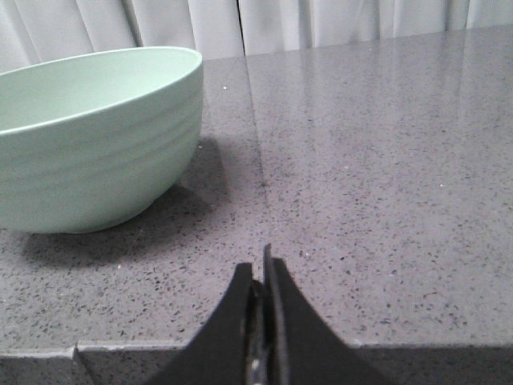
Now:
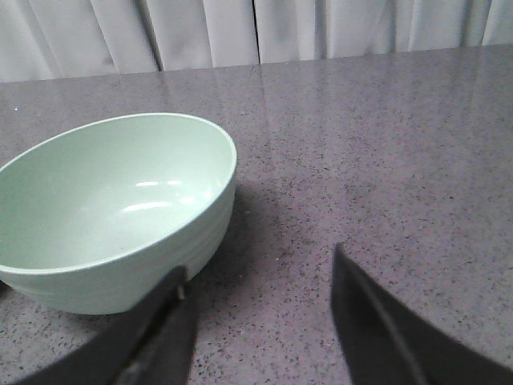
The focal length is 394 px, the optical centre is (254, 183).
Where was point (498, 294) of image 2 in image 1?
[502, 200]
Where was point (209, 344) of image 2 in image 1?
[171, 263]
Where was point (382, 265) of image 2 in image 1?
[370, 186]
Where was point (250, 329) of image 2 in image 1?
[219, 247]
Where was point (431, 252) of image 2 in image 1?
[424, 172]
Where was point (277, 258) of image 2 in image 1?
[254, 189]
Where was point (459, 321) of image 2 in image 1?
[460, 225]
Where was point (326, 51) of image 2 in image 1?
[311, 42]
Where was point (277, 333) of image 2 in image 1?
[250, 248]
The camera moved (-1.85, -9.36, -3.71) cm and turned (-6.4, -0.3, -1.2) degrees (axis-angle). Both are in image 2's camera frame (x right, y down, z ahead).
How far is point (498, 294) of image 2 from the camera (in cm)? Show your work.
In image 1: (502, 200)
Lens distortion: small
Without the rotation = (502, 200) rotated by (6.4, 0.3, 1.2) degrees = (505, 161)
Shift in y = 161 - 294 = -133 px
Pixels from centre = 161 - 183 = -22 px
Depth = (focal length * move down - pixels from centre * move ahead) / shift = (394 * (-9.36) - (-22) * (-3.71)) / (-133) = (-3687.84 - 81.62) / (-133) = -3769.46 / (-133) = 28.3 cm
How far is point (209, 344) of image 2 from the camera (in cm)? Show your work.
In image 1: (171, 263)
Lens distortion: small
Without the rotation = (171, 263) rotated by (6.4, 0.3, 1.2) degrees = (173, 216)
Shift in y = 216 - 344 = -128 px
Pixels from centre = 216 - 183 = 33 px
Depth = (focal length * move down - pixels from centre * move ahead) / shift = (394 * (-9.36) - 33 * (-3.71)) / (-128) = (-3687.84 - (-122.43)) / (-128) = -3565.41 / (-128) = 27.9 cm
